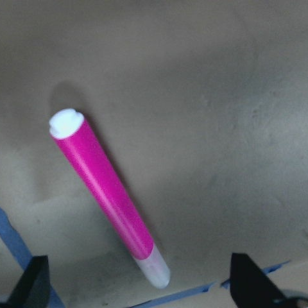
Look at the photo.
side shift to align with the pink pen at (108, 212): left by 1.6 centimeters
